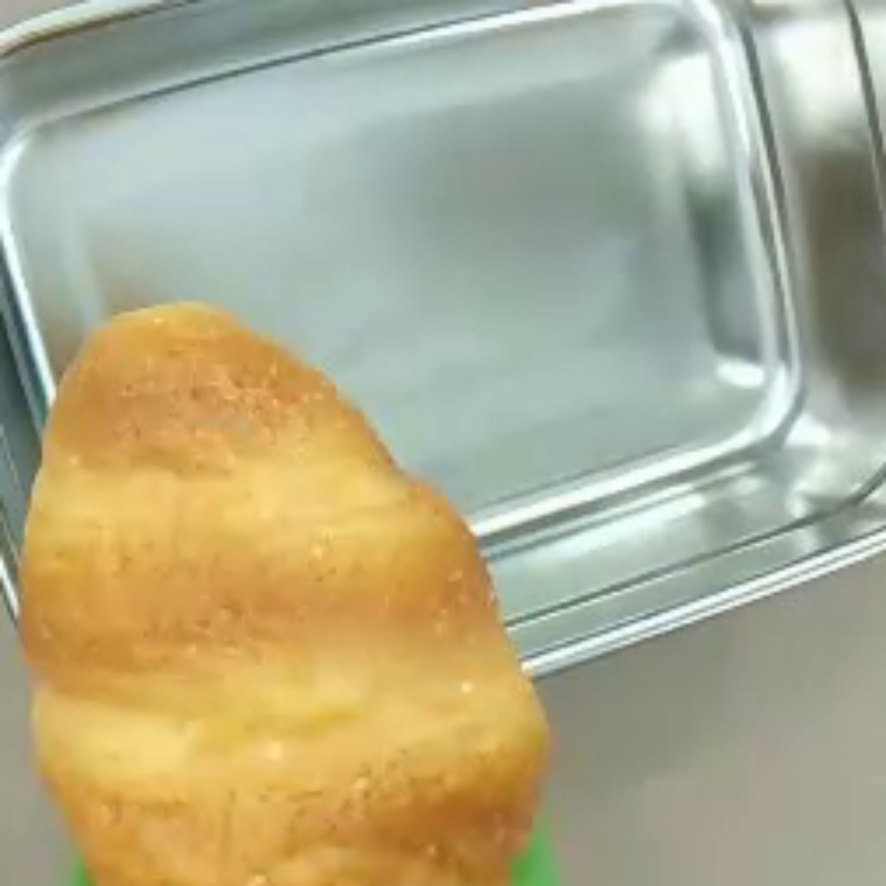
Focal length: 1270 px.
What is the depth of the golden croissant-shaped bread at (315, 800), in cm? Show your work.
True size: about 4.5 cm
Endpoints: (84, 858), (543, 744)
Size in the image = sqrt((543 - 84)^2 + (858 - 744)^2) = 473 px
Depth = focal length * true size / size in the image = 1270 * 4.5 / 473 = 12.1 cm
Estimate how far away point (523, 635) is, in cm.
22.9
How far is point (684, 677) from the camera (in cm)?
29.3
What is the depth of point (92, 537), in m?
0.11
